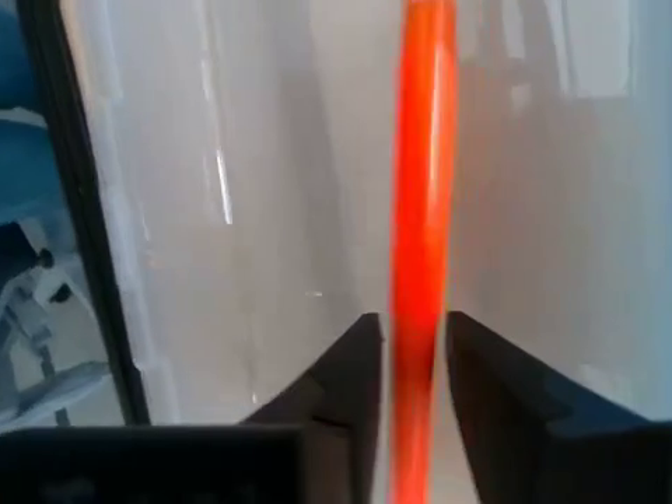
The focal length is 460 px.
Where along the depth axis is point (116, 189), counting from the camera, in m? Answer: 0.171m
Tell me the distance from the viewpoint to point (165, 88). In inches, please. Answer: 6.0in
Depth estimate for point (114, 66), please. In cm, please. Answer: 15.9cm
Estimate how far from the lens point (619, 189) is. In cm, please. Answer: 10.0cm
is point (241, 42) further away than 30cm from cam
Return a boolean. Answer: false
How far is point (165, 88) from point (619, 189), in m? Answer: 0.136m
